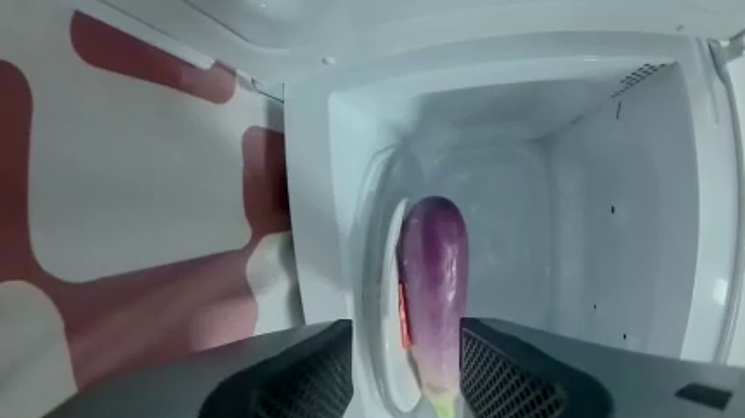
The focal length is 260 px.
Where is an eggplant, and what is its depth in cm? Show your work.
Pixel: (432, 248)
Edges: (402, 309), (463, 309)
Apparent size = 463 − 402 = 61 px
Actual size ≈ 3.8 cm
Distance from the camera = focal length × actual size ÷ apparent size = 260 × 3.8 ÷ 61 = 16.2 cm
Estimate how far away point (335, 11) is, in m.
0.08
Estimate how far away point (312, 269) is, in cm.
12.8
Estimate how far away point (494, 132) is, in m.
0.31
